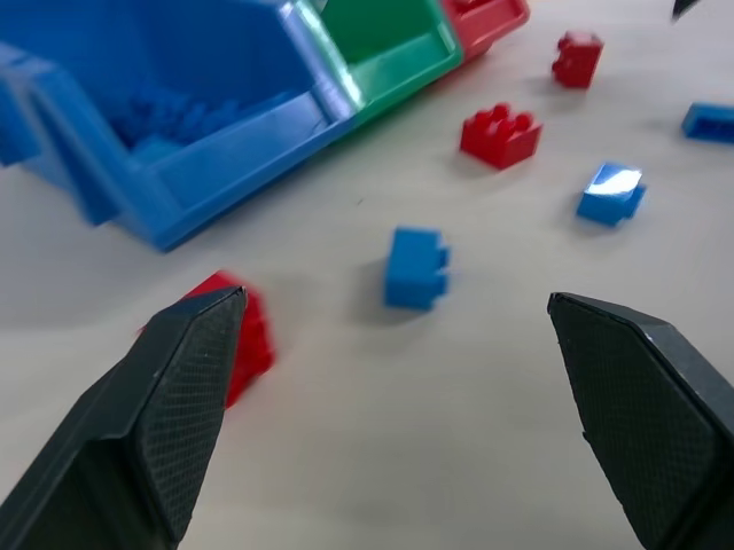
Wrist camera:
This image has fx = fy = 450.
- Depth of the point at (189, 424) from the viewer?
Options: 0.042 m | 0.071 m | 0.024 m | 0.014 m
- 0.071 m
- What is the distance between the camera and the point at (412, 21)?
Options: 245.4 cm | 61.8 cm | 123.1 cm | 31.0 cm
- 31.0 cm
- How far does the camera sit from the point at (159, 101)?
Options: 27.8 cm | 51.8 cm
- 27.8 cm
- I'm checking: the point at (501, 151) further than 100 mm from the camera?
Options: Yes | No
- Yes
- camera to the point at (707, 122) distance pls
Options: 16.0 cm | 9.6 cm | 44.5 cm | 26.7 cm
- 26.7 cm
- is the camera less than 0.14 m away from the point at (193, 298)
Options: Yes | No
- Yes
